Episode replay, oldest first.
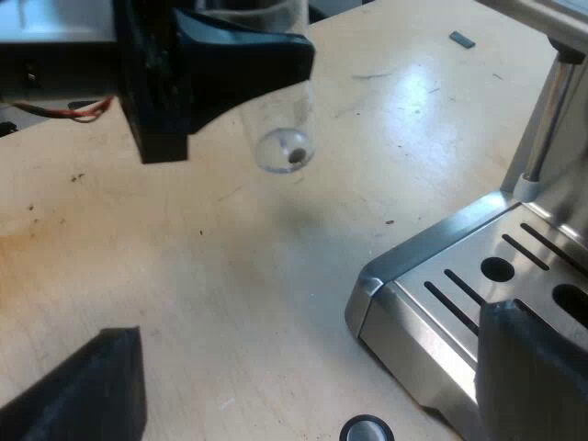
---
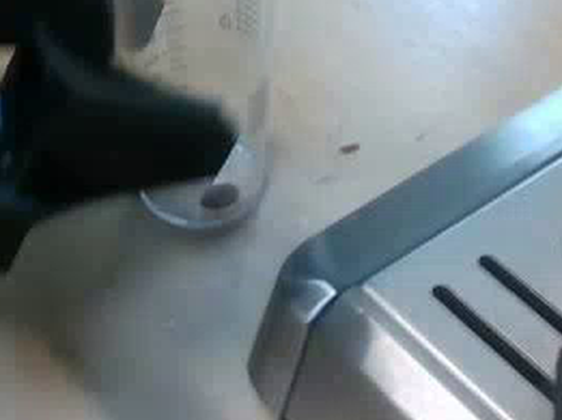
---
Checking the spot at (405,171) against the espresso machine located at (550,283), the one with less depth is the espresso machine located at (550,283).
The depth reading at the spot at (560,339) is 32.3 cm.
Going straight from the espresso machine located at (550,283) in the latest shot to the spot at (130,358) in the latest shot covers 12.3 cm.
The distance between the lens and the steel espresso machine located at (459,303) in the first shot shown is 31.5 cm.
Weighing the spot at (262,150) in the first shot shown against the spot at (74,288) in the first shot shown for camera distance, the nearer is the spot at (262,150) in the first shot shown.
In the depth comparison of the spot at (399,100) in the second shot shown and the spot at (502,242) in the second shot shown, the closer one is the spot at (502,242) in the second shot shown.
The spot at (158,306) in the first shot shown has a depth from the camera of 39.3 cm.
